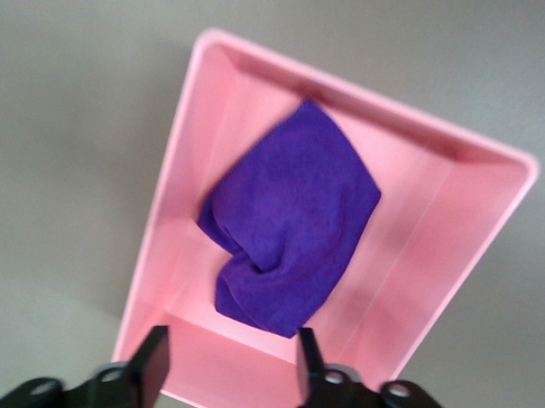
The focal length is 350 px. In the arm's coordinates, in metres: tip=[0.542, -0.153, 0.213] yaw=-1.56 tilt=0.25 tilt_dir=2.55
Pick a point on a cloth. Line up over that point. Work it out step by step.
Cloth: pixel (289, 211)
Going straight down, the gripper lands at: (273, 217)
Offset right in the picture ≈ 0.015 m
Offset up in the picture ≈ 0.007 m
Picture right, in the arm's axes = (cos(yaw), sin(yaw)) = (cos(-1.56), sin(-1.56)) = (0.011, -1.000)
Picture up, in the arm's axes = (-sin(yaw), cos(yaw)) = (1.000, 0.011)
Move = offset right × picture right + offset up × picture up = 0.015 × (0.011, -1.000) + 0.007 × (1.000, 0.011) = (0.007, -0.015) m
New position = tip + move = (0.542, -0.153) + (0.007, -0.015) = (0.549, -0.168) m
Length of the move = √(0.007² + (-0.015)²) = 0.017 m
Lined up already (within 0.02 m)? 0.017 < 0.02, so yes
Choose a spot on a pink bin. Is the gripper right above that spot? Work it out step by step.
Pink bin: pixel (451, 184)
Going straight down, the gripper lands at: (273, 217)
Offset right in the picture ≈ 0.163 m
Offset up in the picture ≈ 0.034 m
Picture right, in the arm's axes = (cos(yaw), sin(yaw)) = (cos(-1.56), sin(-1.56)) = (0.011, -1.000)
Picture up, in the arm's axes = (-sin(yaw), cos(yaw)) = (1.000, 0.011)
Move = offset right × picture right + offset up × picture up = 0.163 × (0.011, -1.000) + 0.034 × (1.000, 0.011) = (0.036, -0.163) m
New position = tip + move = (0.542, -0.153) + (0.036, -0.163) = (0.578, -0.316) m
Length of the move = √(0.036² + (-0.163)²) = 0.167 m
Lined up (within 0.02 m)? 0.167 ≥ 0.02, so no
